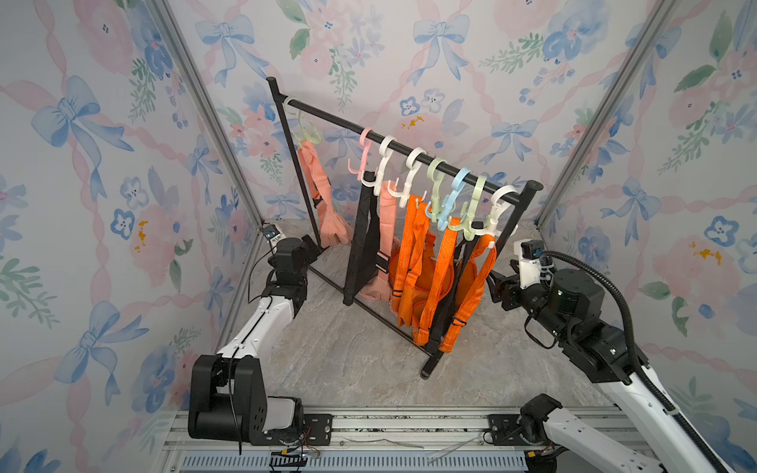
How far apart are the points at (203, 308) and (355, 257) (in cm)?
53.7
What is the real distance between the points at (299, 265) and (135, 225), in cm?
35.2
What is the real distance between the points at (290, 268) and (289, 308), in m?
0.095
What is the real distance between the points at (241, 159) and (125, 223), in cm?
51.8
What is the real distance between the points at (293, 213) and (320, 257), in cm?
26.1
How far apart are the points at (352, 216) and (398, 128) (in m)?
0.433
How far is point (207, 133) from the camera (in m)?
0.920
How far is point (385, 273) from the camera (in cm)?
82.0
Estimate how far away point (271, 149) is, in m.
1.021
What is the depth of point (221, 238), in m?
1.006
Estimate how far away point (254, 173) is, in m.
1.095
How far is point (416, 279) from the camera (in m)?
0.698
